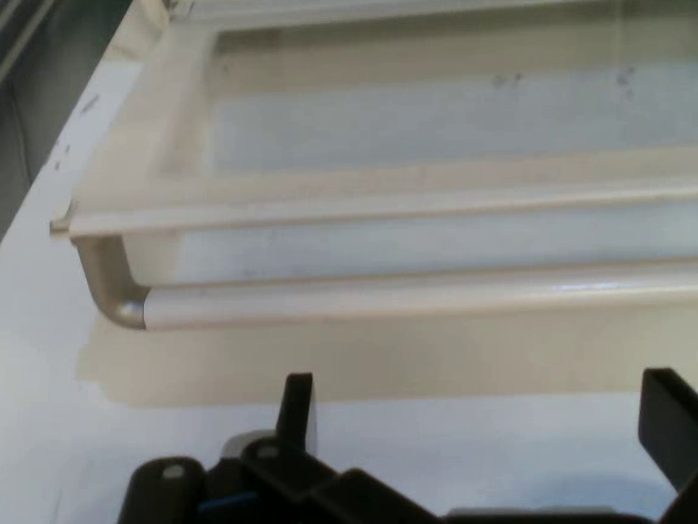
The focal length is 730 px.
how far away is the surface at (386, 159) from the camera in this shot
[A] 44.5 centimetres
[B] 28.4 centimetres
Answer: A
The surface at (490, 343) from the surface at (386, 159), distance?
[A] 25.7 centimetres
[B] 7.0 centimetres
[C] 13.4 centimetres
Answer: C
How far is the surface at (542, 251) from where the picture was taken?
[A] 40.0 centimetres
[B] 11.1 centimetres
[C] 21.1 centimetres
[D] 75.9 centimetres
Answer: A
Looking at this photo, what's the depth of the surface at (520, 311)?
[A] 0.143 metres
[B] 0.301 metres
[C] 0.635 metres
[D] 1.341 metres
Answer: B
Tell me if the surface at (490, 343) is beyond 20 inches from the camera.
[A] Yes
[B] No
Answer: B
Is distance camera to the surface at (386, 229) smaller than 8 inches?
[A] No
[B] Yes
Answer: A
